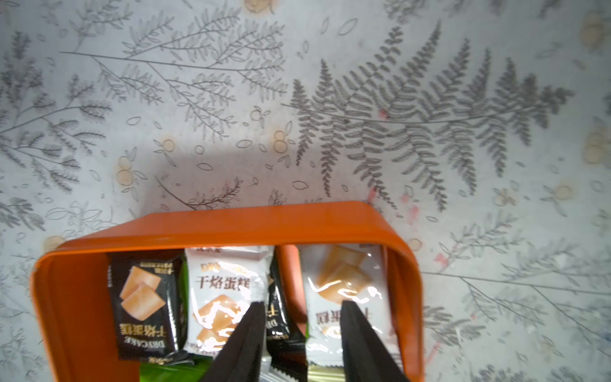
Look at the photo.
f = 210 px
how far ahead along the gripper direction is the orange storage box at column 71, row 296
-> 0.014 meters
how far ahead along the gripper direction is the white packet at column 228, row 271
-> 0.025 meters
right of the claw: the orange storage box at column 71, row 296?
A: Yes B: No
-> B
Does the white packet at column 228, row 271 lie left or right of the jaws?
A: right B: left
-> B
